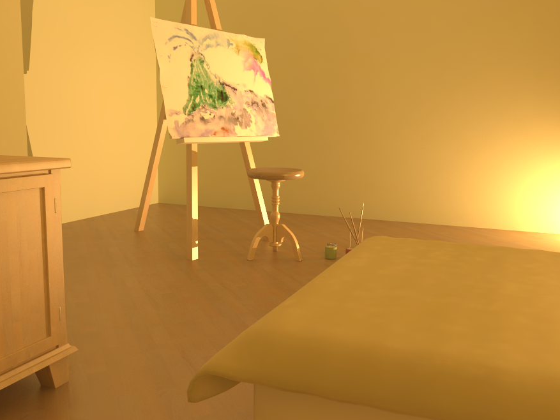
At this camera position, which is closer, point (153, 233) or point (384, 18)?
point (153, 233)

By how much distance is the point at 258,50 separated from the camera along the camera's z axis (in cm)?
405

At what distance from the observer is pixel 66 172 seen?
4.60 metres

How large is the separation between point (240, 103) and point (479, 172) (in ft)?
6.84

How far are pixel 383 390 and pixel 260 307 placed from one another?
5.29 feet

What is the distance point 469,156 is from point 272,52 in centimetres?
197

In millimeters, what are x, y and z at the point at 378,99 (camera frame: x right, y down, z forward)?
(846, -942, 4829)

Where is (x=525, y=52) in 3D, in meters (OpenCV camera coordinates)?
(1.89, -1.22, 4.35)

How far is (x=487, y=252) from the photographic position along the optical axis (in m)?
1.86

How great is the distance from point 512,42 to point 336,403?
13.2 ft

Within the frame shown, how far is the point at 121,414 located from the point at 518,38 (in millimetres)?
4041

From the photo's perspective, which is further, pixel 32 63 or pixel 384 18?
pixel 384 18

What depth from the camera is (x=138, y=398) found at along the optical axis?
173 centimetres

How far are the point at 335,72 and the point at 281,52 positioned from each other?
1.79ft

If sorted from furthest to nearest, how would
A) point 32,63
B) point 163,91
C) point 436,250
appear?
1. point 32,63
2. point 163,91
3. point 436,250

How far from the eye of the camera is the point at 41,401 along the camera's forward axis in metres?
1.70

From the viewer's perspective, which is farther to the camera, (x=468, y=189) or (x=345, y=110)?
(x=345, y=110)

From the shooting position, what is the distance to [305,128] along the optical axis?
5.12 metres

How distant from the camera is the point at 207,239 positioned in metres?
4.07

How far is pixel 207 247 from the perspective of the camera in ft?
12.4

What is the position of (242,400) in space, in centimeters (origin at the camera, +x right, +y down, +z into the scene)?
(-11, 58, 173)

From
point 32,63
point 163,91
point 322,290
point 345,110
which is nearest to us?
point 322,290

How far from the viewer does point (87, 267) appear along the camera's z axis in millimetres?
3241
